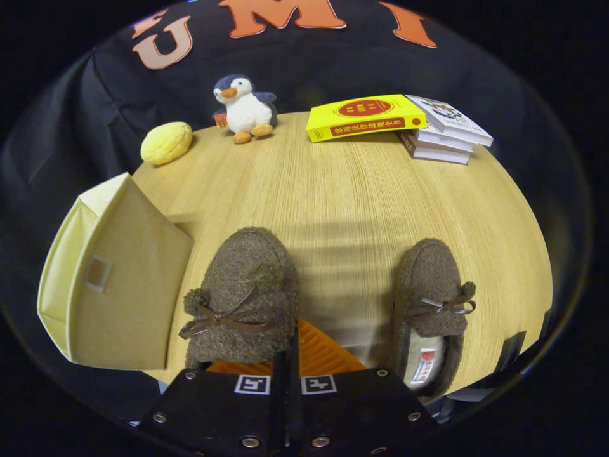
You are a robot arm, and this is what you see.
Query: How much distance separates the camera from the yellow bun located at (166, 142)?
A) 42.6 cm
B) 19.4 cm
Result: A) 42.6 cm
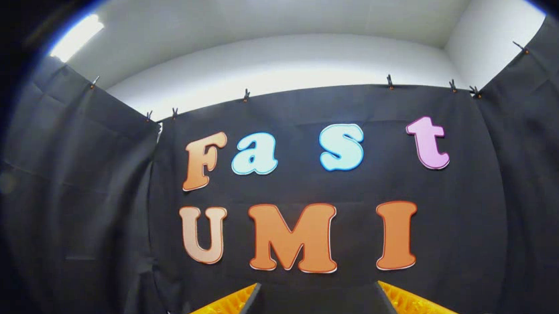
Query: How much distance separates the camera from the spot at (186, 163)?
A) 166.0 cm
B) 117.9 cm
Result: B) 117.9 cm
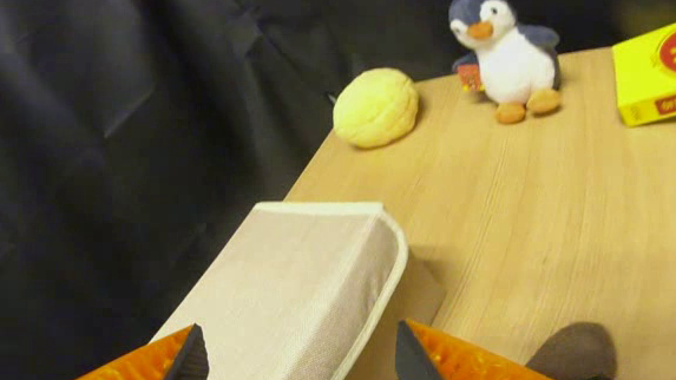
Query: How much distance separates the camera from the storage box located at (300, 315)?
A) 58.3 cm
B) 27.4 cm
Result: B) 27.4 cm
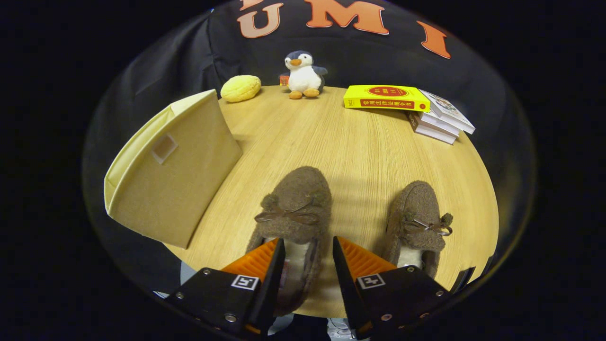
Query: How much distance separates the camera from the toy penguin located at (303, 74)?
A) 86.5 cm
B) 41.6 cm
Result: B) 41.6 cm
